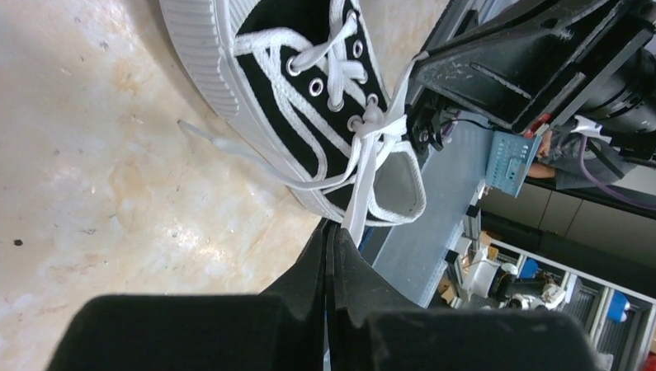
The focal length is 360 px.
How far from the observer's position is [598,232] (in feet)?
10.83

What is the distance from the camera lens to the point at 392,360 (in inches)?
1.20

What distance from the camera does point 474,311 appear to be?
3.3 cm

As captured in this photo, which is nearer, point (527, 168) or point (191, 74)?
point (191, 74)

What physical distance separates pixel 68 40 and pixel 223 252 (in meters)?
0.15

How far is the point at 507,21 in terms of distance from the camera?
0.732 ft

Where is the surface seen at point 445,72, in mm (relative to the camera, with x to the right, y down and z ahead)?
(75, -72, 226)

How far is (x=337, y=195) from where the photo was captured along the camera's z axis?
25.9 cm

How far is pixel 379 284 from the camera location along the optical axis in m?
0.09

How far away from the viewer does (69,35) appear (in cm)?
13.9

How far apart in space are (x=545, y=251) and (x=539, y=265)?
0.38 metres

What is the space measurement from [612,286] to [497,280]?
111.20 inches

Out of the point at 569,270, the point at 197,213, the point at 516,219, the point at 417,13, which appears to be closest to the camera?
the point at 197,213

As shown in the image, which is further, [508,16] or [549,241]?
[549,241]

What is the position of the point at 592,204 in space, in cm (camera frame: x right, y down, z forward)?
(256.3, 18.1, 338.9)

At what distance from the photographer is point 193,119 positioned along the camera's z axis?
194mm

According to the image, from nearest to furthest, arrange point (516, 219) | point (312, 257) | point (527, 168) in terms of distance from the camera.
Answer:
point (312, 257), point (527, 168), point (516, 219)

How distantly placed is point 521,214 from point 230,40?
4477mm

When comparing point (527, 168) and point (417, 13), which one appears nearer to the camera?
point (417, 13)

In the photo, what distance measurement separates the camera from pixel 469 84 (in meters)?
0.23

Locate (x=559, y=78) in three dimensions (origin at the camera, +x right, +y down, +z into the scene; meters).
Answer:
(0.146, -0.067, 0.222)

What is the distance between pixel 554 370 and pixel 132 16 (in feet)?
0.61
